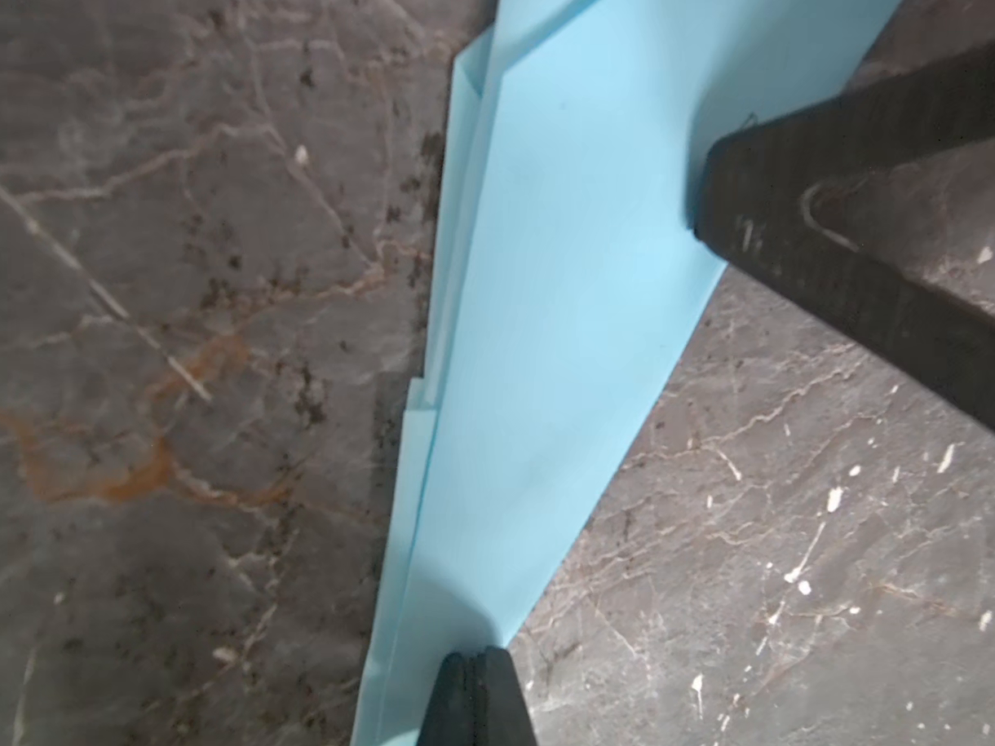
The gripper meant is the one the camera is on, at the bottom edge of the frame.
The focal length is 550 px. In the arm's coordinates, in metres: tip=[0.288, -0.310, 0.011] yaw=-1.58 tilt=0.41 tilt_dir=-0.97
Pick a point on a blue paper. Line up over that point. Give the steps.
Blue paper: at (665, 30)
Going straight down, the gripper lands at: (465, 677)
Offset right in the image ≈ 0.030 m
Offset up in the image ≈ 0.099 m
Image right, in the arm's axes = (cos(yaw), sin(yaw)) = (cos(-1.58), sin(-1.58)) = (-0.009, -1.000)
Image up, in the arm's axes = (-sin(yaw), cos(yaw)) = (1.000, -0.009)
Move = offset right × image right + offset up × image up = 0.030 × (-0.009, -1.000) + 0.099 × (1.000, -0.009) = (0.099, -0.031) m
New position = tip + move = (0.288, -0.310) + (0.099, -0.031) = (0.387, -0.341) m
Distance to move = √(0.099² + (-0.031)²) = 0.104 m
Lined up already (within 0.02 m)? 0.104 ≥ 0.02, so no
